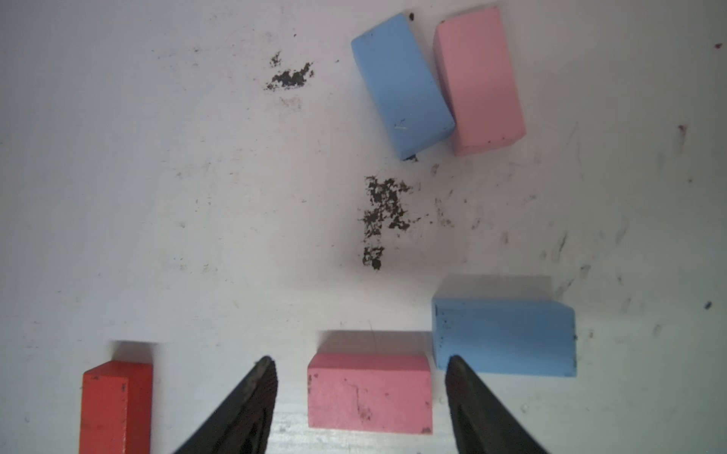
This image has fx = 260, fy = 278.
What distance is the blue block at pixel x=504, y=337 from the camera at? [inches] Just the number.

4.6

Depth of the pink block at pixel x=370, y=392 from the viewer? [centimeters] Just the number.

12.4

